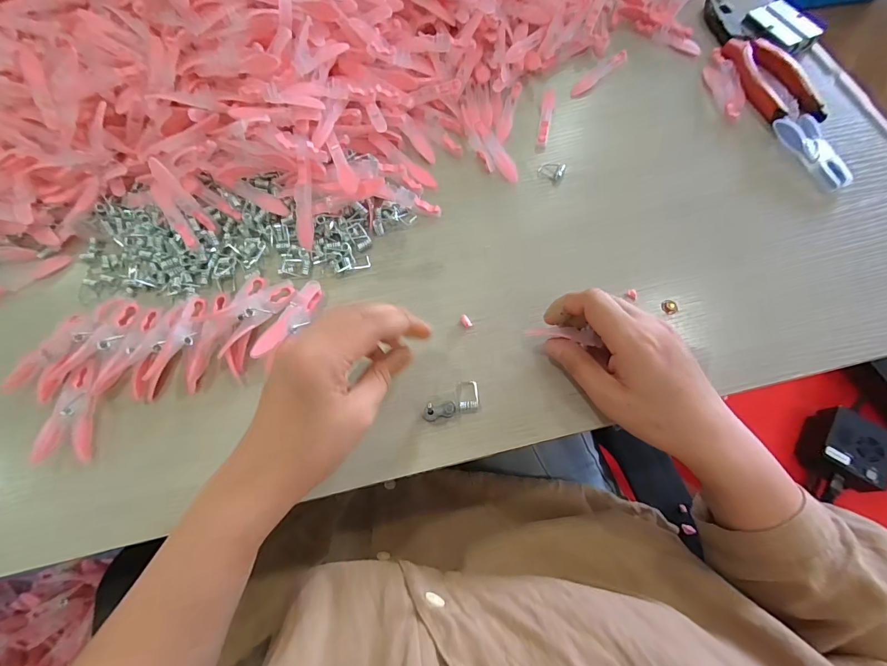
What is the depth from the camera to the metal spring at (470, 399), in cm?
29.6
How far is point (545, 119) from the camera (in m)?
0.400
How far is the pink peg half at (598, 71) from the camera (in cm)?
42.0
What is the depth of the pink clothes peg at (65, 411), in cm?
30.6
